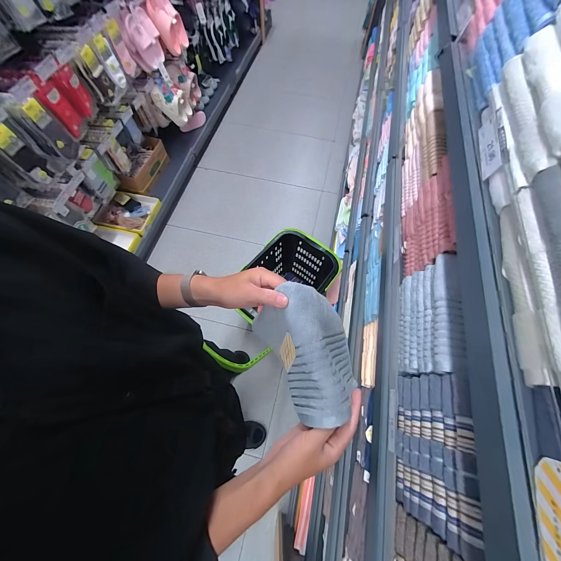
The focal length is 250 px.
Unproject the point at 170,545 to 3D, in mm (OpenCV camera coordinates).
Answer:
(-110, 264, 245)

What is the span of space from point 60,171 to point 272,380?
1.408 meters

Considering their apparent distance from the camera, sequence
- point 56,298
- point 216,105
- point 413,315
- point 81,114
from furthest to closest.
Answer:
1. point 216,105
2. point 81,114
3. point 413,315
4. point 56,298

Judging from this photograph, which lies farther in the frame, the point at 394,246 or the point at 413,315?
the point at 394,246

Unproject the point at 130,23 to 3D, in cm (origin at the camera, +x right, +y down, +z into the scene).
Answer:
(-73.1, -125.3, 119.8)

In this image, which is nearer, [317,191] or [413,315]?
[413,315]

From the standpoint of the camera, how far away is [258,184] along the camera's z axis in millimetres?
1963

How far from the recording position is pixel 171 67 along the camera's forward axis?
62.13 inches

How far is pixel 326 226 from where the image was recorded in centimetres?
184.2

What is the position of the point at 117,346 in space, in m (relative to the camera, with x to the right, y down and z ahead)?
(-0.177, 0.072, 0.268)

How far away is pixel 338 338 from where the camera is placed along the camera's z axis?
42.2 cm

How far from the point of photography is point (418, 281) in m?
0.477

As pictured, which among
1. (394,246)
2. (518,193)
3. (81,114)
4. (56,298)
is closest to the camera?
(56,298)

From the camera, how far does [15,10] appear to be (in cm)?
80.5

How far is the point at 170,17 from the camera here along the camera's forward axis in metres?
1.348

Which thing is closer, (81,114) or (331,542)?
(331,542)

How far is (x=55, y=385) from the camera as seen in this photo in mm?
201

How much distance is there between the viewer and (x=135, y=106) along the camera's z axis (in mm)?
1316

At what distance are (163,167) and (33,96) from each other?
2.941 feet

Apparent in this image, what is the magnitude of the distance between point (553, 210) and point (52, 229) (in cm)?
56.7

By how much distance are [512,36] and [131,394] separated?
703 mm

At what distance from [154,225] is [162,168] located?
501mm

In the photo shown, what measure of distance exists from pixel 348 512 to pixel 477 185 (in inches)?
30.04
